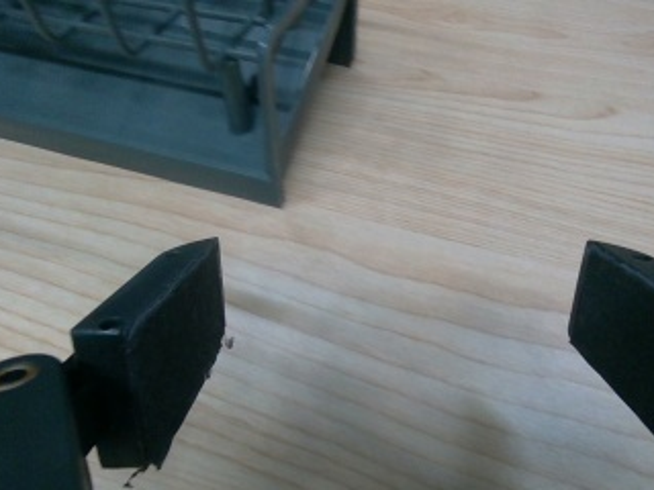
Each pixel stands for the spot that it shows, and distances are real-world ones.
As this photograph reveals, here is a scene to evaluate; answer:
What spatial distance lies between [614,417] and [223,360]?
10.8cm

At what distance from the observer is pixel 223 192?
0.162m

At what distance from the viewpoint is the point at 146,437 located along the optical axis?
2.65 inches

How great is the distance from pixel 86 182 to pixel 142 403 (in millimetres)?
128

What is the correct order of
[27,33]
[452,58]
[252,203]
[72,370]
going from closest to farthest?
[72,370] < [252,203] < [27,33] < [452,58]

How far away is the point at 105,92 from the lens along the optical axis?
169 mm

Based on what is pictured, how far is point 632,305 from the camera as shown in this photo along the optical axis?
7.4 cm

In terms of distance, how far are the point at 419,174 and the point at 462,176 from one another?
16 mm

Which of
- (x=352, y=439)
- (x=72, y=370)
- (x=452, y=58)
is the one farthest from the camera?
(x=452, y=58)

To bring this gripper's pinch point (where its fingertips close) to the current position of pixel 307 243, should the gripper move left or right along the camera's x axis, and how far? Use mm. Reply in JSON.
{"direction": "left", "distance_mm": 22}

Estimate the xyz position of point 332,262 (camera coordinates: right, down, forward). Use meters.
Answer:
(0.002, 0.006, 0.145)

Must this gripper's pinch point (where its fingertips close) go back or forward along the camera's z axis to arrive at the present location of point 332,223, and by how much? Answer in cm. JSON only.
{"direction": "forward", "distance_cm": 4.3}

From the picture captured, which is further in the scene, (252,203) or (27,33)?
(27,33)

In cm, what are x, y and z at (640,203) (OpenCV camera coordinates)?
(11.7, -1.6, 15.7)

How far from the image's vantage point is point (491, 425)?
4.50 inches

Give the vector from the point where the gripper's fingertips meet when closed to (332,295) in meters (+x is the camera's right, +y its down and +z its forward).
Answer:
(-0.014, 0.009, 0.027)

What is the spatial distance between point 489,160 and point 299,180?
75 mm

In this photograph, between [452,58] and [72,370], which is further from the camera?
[452,58]

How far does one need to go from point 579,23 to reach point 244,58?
188mm

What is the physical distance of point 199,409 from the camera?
0.392 feet

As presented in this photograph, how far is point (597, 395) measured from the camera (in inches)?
4.64

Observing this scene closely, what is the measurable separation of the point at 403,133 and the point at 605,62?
11.9 centimetres

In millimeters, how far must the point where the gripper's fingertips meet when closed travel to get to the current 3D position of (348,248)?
38

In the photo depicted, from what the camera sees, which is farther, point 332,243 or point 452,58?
point 452,58

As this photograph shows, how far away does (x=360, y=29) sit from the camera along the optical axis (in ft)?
0.752

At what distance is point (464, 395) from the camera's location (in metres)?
0.119

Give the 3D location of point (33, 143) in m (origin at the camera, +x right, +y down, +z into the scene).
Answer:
(-0.114, -0.039, 0.179)
